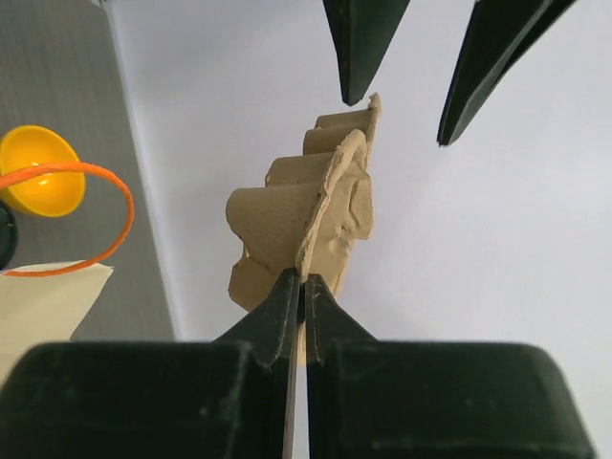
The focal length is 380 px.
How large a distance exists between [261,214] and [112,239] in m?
0.56

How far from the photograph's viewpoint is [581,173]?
0.58 m

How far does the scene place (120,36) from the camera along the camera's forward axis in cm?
71.9

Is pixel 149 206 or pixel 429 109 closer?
pixel 429 109

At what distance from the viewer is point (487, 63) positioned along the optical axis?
148 millimetres

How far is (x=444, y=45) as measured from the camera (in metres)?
0.60

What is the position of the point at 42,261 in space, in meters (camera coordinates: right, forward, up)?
(-0.349, 0.487, -0.043)

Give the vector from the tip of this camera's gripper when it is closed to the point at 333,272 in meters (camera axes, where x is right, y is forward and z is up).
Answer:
(0.014, 0.010, 0.000)

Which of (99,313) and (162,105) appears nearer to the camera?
(99,313)

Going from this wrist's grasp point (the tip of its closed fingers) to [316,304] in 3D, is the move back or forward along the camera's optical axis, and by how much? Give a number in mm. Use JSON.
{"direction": "back", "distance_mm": 50}

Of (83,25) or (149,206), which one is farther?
(149,206)

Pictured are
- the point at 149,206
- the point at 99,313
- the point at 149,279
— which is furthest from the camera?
the point at 149,206

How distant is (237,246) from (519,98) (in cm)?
55.1

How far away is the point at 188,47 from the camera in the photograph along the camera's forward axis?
0.70 meters

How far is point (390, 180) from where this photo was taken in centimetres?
64.9

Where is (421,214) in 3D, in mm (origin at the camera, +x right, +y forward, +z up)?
(196, 646, 25)

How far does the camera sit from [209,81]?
0.70m

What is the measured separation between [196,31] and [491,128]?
556 millimetres

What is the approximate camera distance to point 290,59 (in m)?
0.67

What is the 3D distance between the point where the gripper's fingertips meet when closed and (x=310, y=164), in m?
0.04

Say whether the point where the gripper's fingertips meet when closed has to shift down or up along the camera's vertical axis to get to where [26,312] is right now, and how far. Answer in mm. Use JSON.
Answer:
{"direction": "down", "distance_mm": 26}

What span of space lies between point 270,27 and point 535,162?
19.95 inches

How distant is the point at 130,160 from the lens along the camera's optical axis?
2.252ft

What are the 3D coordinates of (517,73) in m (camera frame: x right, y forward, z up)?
(0.330, 0.582, 0.245)

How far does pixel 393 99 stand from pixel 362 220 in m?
0.52

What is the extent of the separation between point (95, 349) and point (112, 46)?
81.3 cm

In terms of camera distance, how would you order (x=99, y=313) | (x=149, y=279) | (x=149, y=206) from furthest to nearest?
(x=149, y=206) > (x=149, y=279) > (x=99, y=313)
